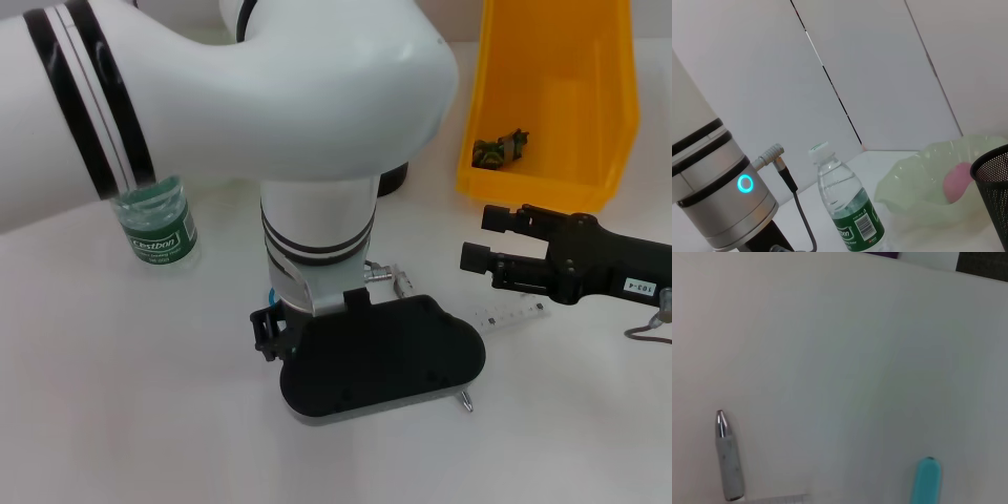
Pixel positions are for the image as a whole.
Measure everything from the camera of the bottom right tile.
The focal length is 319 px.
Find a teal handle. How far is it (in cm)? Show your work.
Location: (926, 480)
Edge pixels: (914, 479), (941, 483)
Size in pixels = sqrt((941 - 914)^2 + (483 - 479)^2) = 27 px
Real size ≈ 1.6 cm
Depth = focal length * real size / size in pixels = 319 * 1.6 / 27 = 18.9 cm
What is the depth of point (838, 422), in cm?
20.8
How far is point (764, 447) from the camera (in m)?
0.207
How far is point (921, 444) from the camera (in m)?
0.210
